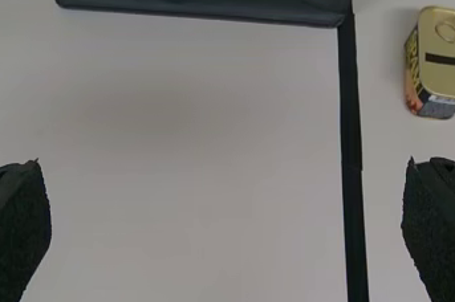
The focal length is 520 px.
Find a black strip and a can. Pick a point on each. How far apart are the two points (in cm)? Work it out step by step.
Black strip: at (349, 96), depth ≈ 50.8 cm
Can: at (441, 56), depth ≈ 48.0 cm
Difference across the image ≈ 8.7 cm
Depth difference = 50.8 − 48.0 = 2.8 cm
Distance = √(difference across the image² + depth difference²) = √(8.7² + 2.8²) = 9.1 cm
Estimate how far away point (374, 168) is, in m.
0.477
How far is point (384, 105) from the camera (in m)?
0.507
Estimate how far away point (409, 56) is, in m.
0.510
